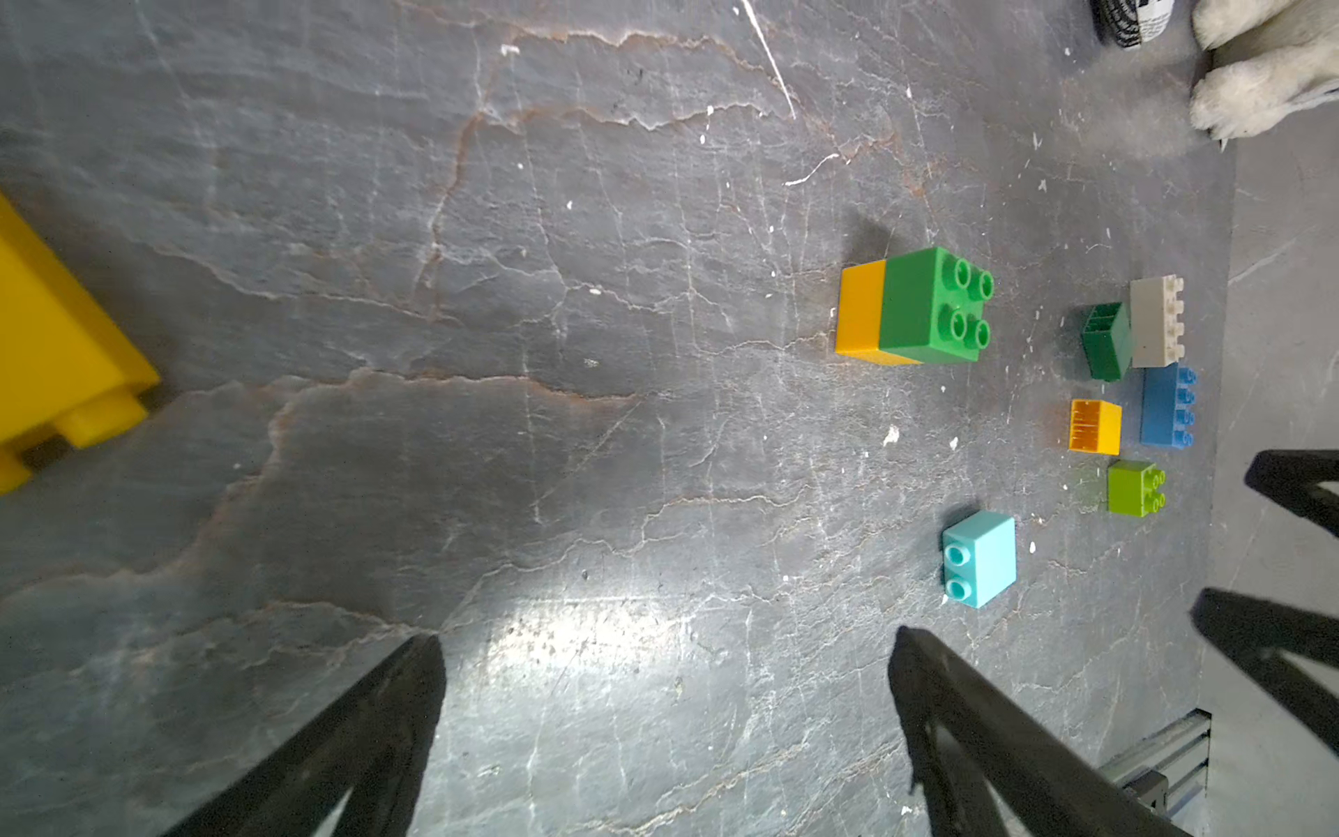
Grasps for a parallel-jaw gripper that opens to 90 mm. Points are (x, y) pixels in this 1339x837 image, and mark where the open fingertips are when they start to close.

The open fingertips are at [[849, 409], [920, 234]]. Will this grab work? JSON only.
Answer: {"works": true}

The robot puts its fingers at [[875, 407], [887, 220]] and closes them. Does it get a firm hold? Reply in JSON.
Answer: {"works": true}

